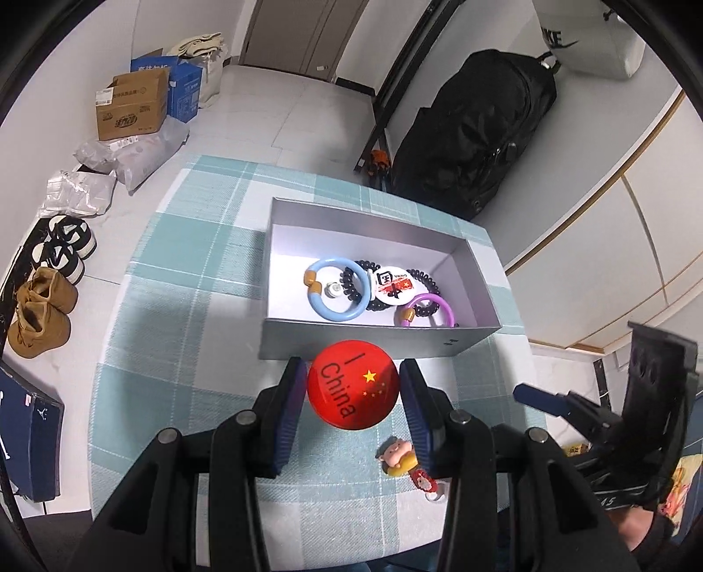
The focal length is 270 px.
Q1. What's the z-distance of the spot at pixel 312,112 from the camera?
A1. I'd estimate 131.2 centimetres.

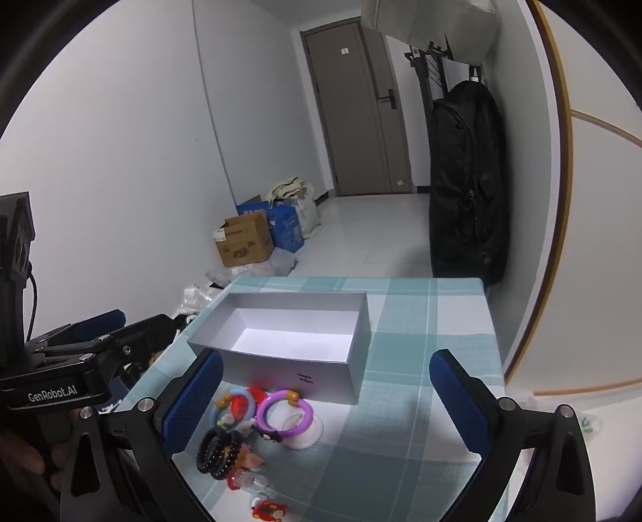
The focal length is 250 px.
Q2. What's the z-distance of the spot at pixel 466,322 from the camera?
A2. I'd estimate 26.0 centimetres.

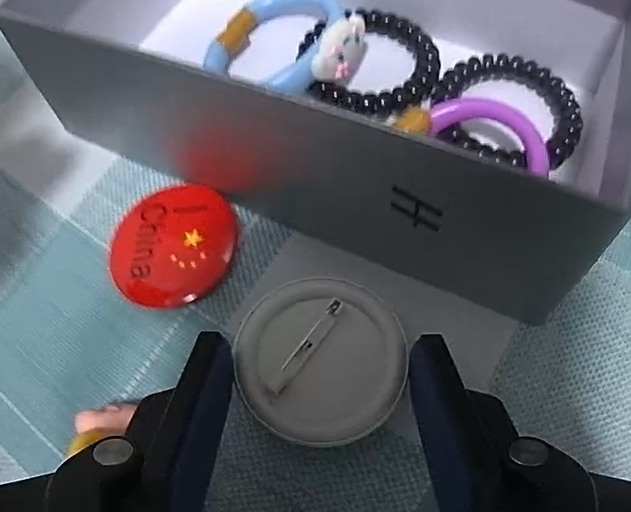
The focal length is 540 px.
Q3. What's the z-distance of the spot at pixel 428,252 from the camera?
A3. I'd estimate 13.3 centimetres.

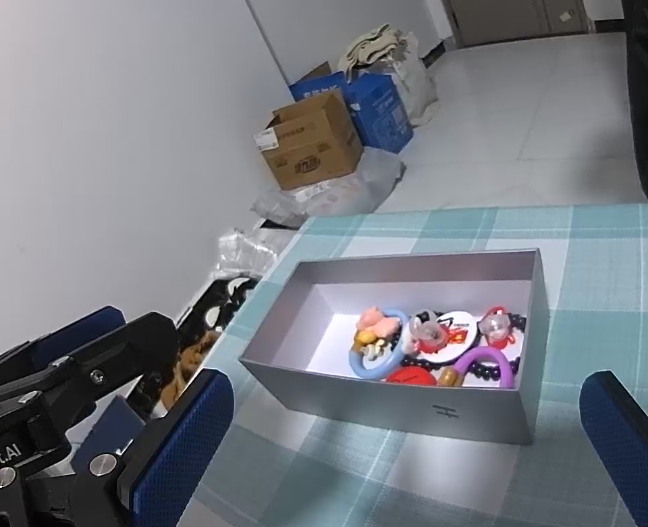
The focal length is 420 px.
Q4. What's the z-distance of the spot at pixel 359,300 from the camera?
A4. I'd estimate 32.6 centimetres.

